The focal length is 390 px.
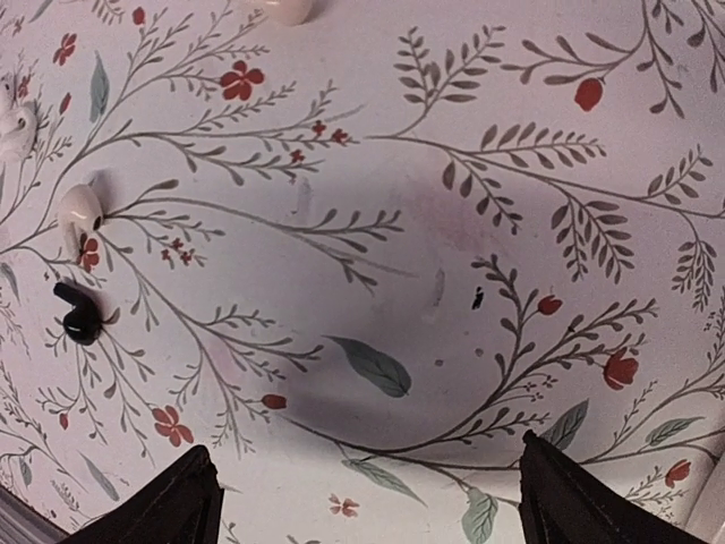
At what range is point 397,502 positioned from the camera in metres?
0.112

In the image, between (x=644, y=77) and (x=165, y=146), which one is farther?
(x=165, y=146)

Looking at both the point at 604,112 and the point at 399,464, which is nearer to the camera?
the point at 604,112

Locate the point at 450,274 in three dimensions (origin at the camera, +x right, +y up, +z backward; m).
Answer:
(0.023, -0.001, -0.100)

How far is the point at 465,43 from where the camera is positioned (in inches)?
3.62

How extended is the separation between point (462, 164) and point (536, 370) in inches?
2.36

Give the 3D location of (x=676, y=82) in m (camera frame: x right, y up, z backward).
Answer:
(0.095, 0.057, -0.081)

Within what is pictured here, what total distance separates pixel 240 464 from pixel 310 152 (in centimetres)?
10.7

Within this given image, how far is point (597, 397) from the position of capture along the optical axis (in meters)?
0.096

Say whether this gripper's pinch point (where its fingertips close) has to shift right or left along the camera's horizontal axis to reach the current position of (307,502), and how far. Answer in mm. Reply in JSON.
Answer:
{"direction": "left", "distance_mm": 21}

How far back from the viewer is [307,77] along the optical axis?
10.1 cm

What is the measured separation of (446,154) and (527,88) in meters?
0.030

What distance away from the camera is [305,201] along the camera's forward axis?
105mm

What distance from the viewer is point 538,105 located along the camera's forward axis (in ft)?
0.297

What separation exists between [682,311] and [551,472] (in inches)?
2.52

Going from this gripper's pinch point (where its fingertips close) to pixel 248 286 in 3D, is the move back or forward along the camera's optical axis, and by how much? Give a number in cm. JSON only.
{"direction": "forward", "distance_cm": 1.8}

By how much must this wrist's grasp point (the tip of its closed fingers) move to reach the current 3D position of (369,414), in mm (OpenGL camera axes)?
(0, 10, -16)

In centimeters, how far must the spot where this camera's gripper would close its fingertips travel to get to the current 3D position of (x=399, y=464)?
2.0

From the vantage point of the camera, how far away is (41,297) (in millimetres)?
132

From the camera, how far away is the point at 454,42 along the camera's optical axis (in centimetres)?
9.2

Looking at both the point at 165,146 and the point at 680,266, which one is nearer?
the point at 680,266

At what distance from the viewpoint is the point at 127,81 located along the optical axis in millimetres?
112

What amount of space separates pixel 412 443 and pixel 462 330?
38mm

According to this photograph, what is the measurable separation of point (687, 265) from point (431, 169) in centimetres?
8.3

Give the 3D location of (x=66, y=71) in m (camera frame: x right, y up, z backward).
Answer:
(-0.129, 0.086, -0.117)
